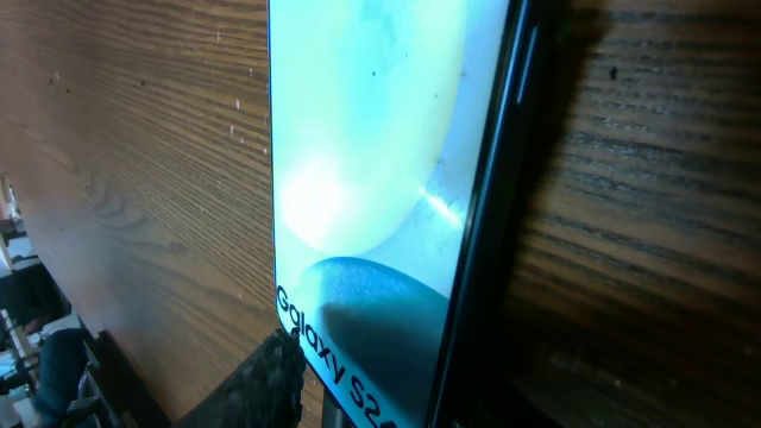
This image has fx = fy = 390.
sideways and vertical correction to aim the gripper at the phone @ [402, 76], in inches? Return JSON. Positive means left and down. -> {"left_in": -0.2, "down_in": -2.5}
